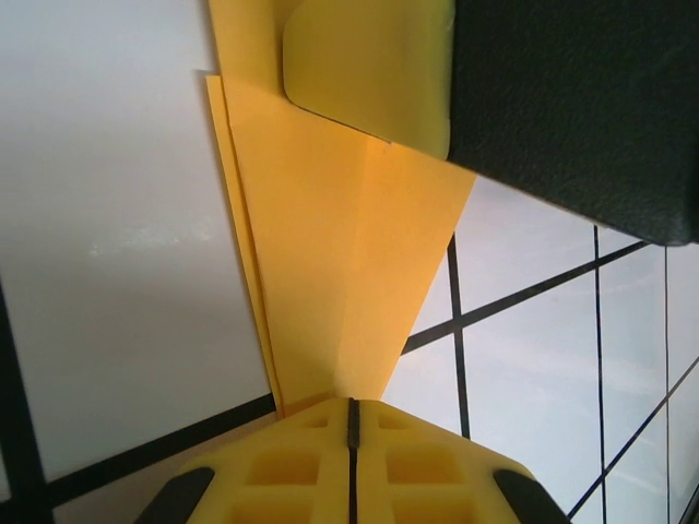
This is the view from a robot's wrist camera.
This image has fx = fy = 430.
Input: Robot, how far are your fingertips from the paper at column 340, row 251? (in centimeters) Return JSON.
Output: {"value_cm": 3.7}
